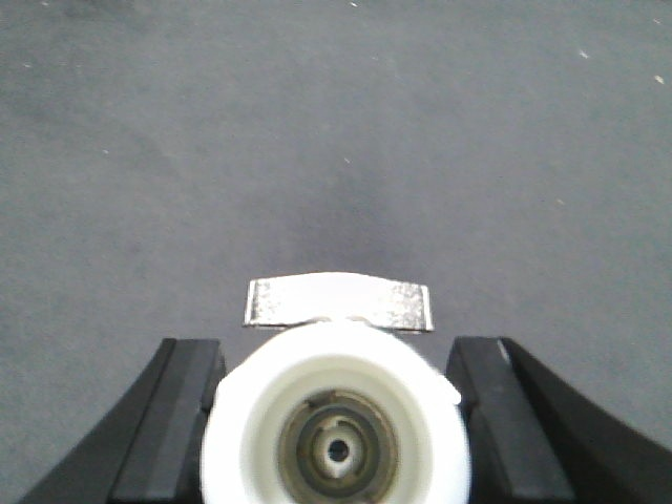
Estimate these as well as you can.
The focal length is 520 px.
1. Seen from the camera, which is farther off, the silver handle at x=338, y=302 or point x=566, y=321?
Point x=566, y=321.
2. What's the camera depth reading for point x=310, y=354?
97 mm.
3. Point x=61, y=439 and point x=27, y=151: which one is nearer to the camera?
Point x=61, y=439.
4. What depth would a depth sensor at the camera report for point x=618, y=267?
524 mm.
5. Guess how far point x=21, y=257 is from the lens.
501 mm.
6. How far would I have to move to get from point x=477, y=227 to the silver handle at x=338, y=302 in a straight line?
443 mm.
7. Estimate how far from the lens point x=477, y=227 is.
547 mm.
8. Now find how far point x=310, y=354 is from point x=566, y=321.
455 mm.
